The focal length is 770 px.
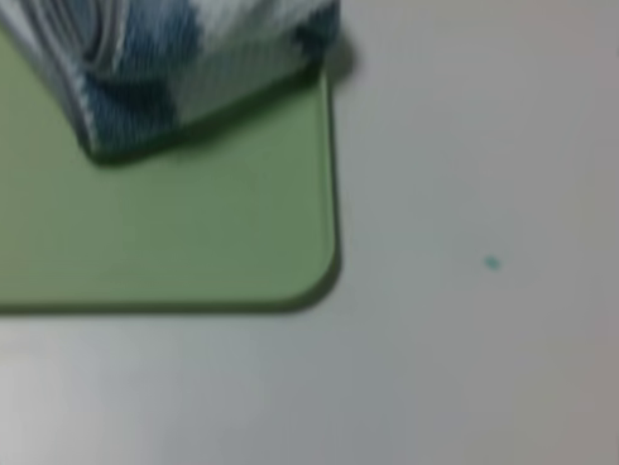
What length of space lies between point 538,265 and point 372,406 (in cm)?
12.3

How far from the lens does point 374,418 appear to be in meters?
0.388

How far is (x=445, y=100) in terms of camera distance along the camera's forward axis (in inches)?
18.54

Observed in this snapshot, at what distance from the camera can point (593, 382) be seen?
40.6 cm

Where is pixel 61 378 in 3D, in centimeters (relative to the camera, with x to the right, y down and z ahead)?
(-12.5, 7.3, 38.3)

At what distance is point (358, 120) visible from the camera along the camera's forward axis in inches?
18.10

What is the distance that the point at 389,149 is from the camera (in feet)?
1.487

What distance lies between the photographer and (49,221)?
41.6cm

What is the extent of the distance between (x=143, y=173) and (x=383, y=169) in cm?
13.8

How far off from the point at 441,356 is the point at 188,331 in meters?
0.132

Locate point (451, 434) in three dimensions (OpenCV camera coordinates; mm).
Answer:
(70, 100, 388)

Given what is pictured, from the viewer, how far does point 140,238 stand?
1.365ft

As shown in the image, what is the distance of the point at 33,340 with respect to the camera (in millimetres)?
390

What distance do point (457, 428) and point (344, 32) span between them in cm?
24.9

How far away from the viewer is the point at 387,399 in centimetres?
39.2

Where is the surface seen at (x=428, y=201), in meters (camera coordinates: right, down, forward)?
(0.068, -0.018, 0.442)

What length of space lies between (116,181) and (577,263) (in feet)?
0.852

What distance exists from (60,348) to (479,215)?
0.785 ft
